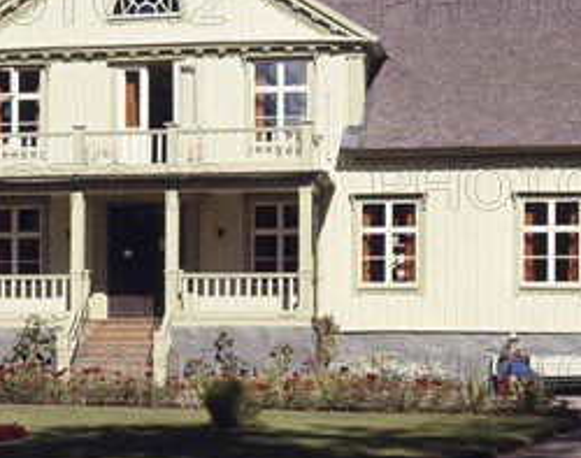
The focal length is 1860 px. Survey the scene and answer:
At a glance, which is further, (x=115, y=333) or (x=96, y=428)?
(x=115, y=333)

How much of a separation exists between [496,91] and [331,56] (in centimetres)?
359

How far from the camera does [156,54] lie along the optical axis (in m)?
40.0

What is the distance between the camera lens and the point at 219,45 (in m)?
39.7

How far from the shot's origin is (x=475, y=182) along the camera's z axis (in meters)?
39.3

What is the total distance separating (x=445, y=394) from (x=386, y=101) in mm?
11271

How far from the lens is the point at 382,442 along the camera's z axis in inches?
951

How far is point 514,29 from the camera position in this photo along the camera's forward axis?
41721 mm

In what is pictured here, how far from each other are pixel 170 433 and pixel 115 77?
652 inches

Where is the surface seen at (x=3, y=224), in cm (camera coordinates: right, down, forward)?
(-649, -10, 4179)

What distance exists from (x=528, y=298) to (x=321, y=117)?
18.8 ft

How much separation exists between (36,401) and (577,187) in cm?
1289

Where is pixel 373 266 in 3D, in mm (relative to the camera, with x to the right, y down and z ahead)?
(1741, 784, 39793)

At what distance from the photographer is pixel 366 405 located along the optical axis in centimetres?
3036

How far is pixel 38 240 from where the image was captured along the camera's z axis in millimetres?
41628

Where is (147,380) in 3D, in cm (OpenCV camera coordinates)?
(-255, 270, 3324)

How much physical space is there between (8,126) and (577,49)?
12.6 metres

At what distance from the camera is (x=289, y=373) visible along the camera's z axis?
3760cm

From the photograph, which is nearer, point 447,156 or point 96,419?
point 96,419

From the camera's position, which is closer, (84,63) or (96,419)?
(96,419)

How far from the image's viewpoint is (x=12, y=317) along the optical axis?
1554 inches
